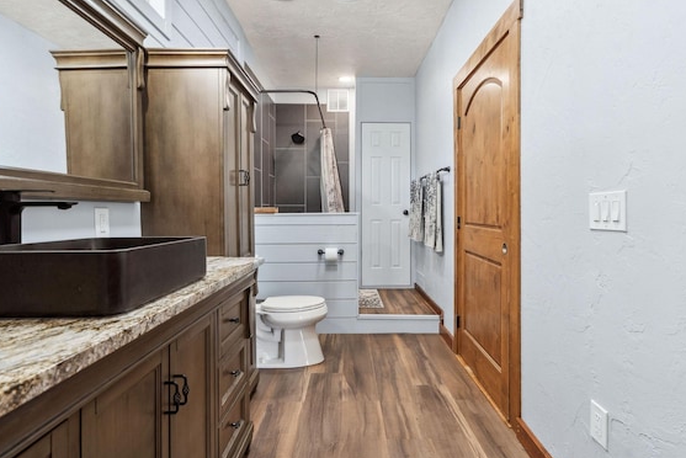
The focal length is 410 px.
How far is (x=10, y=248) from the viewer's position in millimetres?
987

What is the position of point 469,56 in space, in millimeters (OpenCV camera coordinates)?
(813, -1108, 2561)

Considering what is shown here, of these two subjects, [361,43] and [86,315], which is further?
[361,43]

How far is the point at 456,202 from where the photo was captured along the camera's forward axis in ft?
9.44

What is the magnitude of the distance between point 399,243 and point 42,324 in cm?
417

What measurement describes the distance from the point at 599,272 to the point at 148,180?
180cm

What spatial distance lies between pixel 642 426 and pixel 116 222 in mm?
1890

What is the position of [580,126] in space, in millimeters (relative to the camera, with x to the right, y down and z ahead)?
(812, -351, 1357)

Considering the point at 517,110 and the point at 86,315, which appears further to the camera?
the point at 517,110

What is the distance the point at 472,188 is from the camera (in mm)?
2572

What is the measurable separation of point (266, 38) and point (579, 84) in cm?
295

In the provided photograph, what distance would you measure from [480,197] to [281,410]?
164cm

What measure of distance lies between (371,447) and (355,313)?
1.70 meters

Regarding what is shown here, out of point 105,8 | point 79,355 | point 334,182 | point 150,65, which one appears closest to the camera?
point 79,355

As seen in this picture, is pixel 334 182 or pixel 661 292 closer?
pixel 661 292

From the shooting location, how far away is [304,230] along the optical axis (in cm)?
343

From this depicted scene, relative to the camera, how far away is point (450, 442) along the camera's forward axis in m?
1.85

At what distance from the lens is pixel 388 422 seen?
6.66 feet

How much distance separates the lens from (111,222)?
163 centimetres

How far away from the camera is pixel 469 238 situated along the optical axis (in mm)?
2601

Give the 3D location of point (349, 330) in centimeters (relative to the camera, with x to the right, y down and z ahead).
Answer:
(6, 87, 351)

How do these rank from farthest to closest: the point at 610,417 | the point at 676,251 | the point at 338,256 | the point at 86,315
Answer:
the point at 338,256
the point at 610,417
the point at 676,251
the point at 86,315

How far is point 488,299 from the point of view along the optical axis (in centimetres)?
227
